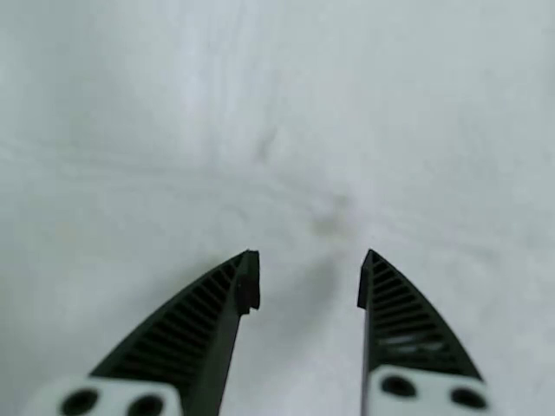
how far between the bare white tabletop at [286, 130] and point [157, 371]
8.7 centimetres
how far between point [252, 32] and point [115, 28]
4.9 centimetres
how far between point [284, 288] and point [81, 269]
7.3 centimetres
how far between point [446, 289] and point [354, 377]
4.4 centimetres
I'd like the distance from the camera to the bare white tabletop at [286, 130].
13.6 centimetres
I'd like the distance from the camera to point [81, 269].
14.1 centimetres
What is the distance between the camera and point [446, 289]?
13.4 centimetres
